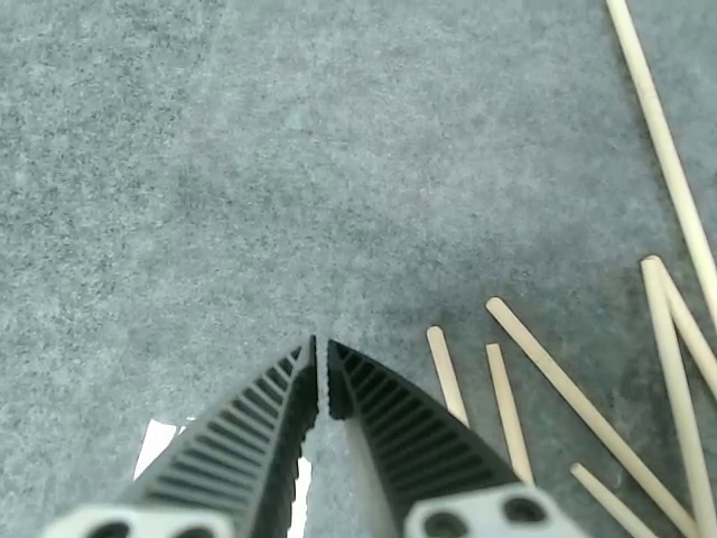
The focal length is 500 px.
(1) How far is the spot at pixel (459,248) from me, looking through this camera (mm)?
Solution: 188
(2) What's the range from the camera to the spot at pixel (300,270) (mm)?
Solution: 192
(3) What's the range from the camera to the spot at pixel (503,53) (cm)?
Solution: 19.7
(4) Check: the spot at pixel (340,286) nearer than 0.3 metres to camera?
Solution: yes
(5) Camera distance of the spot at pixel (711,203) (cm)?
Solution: 18.4
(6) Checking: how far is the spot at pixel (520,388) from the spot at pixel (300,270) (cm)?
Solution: 9.0
